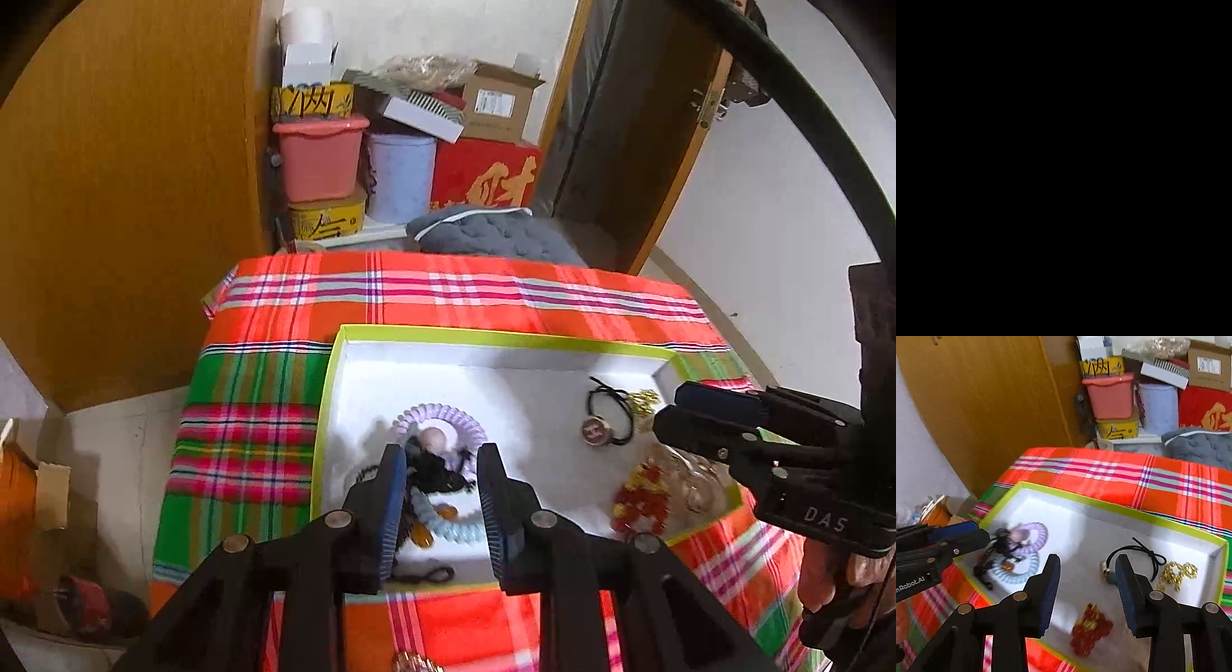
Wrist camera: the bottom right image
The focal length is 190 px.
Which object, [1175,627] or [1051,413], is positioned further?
[1051,413]

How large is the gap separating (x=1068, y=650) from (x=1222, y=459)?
0.729 metres

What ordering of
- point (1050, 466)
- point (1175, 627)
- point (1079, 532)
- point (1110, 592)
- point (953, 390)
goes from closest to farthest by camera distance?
point (1175, 627)
point (1110, 592)
point (1079, 532)
point (1050, 466)
point (953, 390)

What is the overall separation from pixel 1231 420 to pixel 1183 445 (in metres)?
0.463

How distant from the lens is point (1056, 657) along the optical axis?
13.5 cm

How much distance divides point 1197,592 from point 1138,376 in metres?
0.865

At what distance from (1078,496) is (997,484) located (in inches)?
7.96

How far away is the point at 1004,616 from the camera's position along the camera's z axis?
0.065m

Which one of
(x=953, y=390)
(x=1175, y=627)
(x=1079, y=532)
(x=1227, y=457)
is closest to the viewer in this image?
(x=1175, y=627)

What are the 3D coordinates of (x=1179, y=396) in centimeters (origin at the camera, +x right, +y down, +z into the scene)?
(52.4, -52.2, 66.7)

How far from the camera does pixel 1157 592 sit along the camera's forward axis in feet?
0.237

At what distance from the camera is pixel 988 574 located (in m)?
0.216

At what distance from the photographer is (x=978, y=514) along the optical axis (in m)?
0.313

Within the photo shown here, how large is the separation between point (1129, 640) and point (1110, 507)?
0.458 ft

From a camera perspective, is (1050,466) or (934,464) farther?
(934,464)

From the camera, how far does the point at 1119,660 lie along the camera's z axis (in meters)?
0.117

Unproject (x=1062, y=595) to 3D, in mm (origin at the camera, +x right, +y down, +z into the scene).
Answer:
(-3, 93, 177)

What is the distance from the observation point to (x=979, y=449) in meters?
0.844

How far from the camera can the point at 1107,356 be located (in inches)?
24.13

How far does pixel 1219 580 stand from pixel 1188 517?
9.6 centimetres

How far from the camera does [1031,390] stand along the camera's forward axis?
0.560 metres

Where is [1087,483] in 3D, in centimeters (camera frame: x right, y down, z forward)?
(3.4, -3.0, 28.1)

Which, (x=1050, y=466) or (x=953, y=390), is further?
(x=953, y=390)
